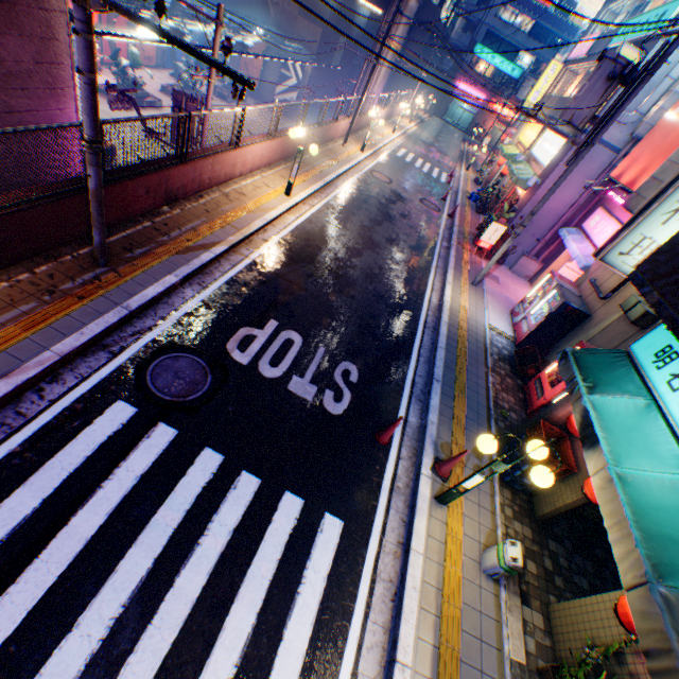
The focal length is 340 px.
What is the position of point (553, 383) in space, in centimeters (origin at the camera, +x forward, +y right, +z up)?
(883, 556, -114)

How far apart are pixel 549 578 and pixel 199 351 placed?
7.59m

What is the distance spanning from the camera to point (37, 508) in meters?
4.12

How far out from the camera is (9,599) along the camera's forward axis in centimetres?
355

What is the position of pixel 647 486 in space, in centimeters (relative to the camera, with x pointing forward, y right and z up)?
(406, 368, -176)

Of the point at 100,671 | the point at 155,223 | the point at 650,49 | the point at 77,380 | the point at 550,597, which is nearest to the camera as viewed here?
the point at 100,671

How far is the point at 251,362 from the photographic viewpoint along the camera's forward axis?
6.89 m

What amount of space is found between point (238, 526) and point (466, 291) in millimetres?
11173

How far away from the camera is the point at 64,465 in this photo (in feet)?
14.8

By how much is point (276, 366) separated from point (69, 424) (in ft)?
11.3

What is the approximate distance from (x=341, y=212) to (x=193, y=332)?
9.06 meters

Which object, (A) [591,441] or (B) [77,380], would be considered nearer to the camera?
(A) [591,441]

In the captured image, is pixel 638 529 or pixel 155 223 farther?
pixel 155 223

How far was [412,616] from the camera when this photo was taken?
15.6 feet

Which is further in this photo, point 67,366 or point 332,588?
point 67,366

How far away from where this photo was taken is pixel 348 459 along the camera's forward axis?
20.5 feet

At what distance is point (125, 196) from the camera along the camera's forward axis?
7441mm

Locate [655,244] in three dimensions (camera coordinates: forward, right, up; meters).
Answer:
(7.99, 7.43, 2.23)

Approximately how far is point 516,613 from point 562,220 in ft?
49.0

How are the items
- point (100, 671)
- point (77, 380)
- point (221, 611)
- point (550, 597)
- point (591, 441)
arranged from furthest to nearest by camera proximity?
point (550, 597) → point (77, 380) → point (591, 441) → point (221, 611) → point (100, 671)

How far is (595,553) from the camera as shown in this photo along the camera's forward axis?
6844mm

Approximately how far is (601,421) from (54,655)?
712 cm

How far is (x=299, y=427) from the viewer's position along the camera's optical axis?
20.7 ft
